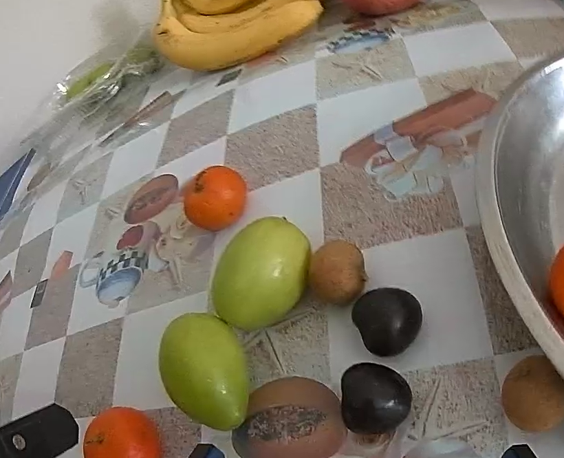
how far away is the steel tray seen at (x=506, y=252) from the camera in this shot
(in inches) Roughly is fine.
Answer:
about 5 inches
Would the point at (x=380, y=95) be farther from the viewpoint than the point at (x=484, y=181)? Write 1 for yes and 0 for no.
Answer:
1
Which is the more faraway one, the point at (x=379, y=175) or the point at (x=242, y=53)?
Answer:
the point at (x=242, y=53)
Which is farther out, the point at (x=280, y=135) or the point at (x=506, y=342)?
Answer:
the point at (x=280, y=135)
